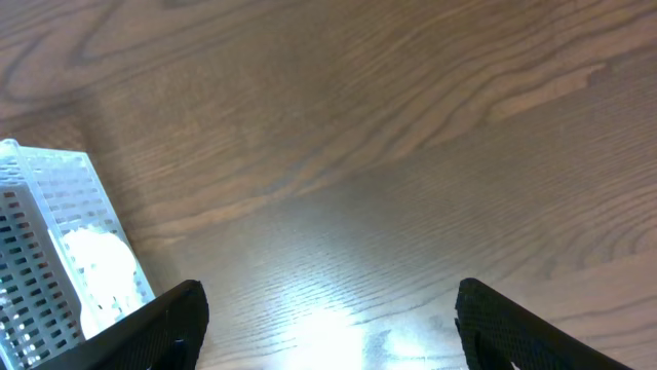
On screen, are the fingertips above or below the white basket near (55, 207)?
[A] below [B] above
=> [A] below
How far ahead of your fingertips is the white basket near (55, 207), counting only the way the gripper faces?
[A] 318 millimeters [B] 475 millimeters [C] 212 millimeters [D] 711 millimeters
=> [C] 212 millimeters
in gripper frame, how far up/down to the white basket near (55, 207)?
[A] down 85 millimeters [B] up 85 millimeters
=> [A] down 85 millimeters
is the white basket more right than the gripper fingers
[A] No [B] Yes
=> [A] No
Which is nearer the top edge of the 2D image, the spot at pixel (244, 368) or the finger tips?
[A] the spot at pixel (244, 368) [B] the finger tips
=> [B] the finger tips
